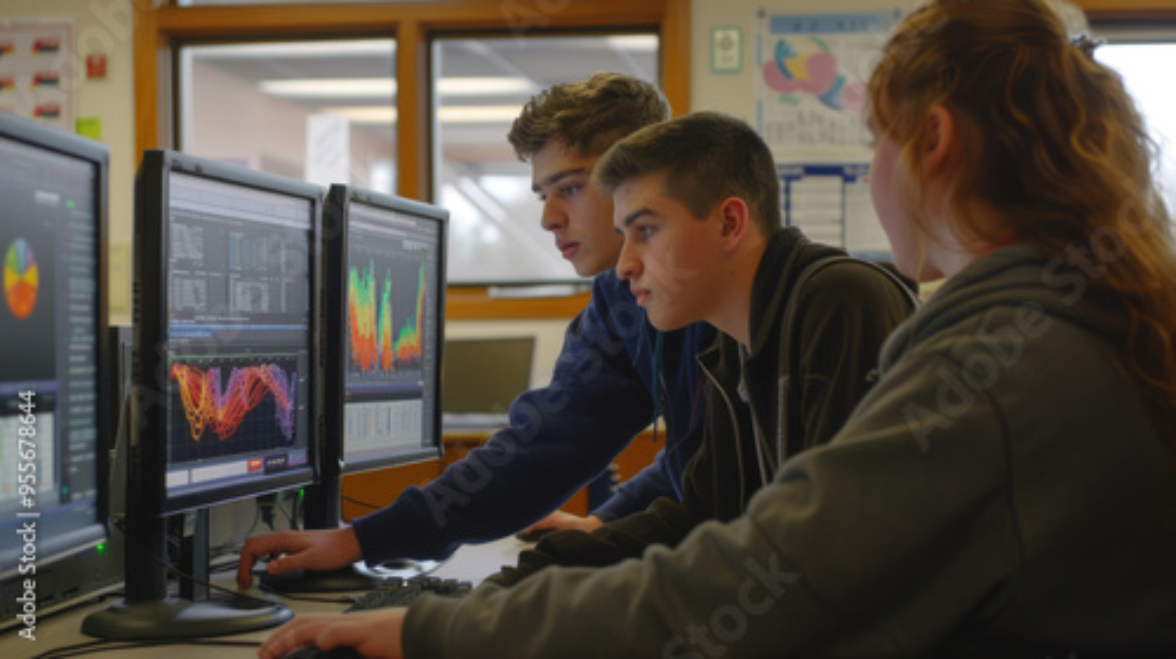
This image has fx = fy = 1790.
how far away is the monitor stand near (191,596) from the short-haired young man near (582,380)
0.703 m
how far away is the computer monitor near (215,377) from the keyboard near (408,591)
0.317 m
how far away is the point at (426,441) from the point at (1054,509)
1.234 m
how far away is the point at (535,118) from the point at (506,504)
0.541 m
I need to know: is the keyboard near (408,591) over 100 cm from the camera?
yes
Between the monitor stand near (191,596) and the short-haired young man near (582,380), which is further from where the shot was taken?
the short-haired young man
